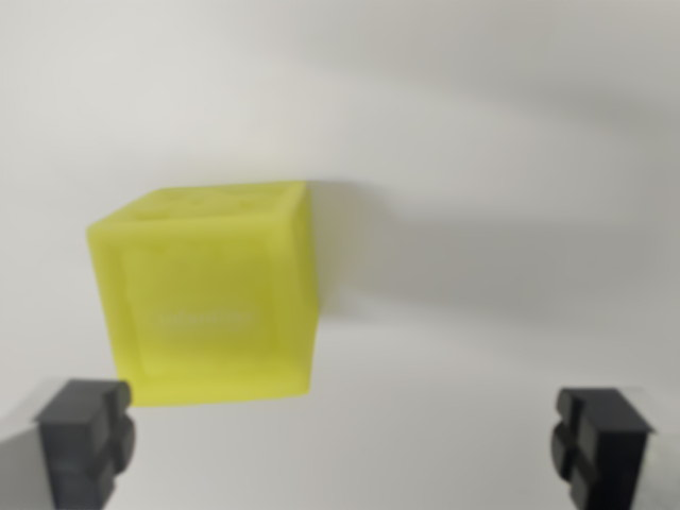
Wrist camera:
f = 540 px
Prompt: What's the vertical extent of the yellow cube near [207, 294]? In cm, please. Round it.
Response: 5

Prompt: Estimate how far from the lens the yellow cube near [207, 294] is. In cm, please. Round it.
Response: 15

